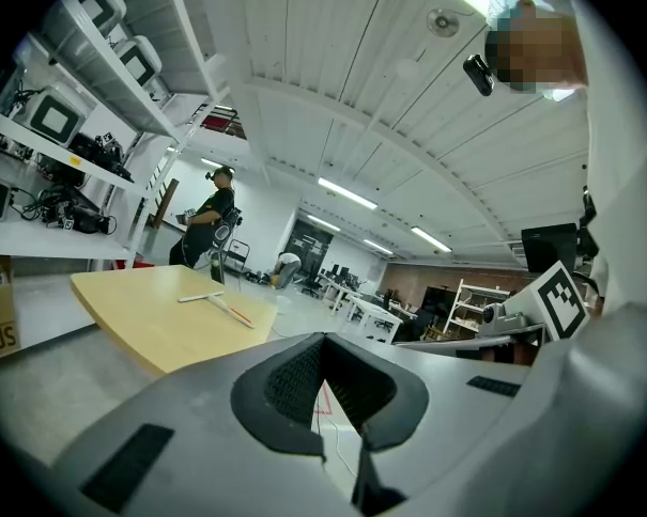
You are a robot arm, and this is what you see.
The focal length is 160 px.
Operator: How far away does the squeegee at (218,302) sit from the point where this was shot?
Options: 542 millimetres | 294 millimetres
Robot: 542 millimetres
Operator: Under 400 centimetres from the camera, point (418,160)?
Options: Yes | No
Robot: Yes
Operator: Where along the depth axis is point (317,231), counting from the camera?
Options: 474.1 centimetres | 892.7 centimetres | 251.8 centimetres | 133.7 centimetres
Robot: 474.1 centimetres
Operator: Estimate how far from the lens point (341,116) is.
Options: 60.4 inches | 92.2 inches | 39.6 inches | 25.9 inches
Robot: 60.4 inches
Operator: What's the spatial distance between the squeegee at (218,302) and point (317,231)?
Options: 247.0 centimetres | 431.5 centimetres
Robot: 431.5 centimetres
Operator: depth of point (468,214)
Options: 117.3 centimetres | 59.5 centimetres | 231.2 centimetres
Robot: 231.2 centimetres
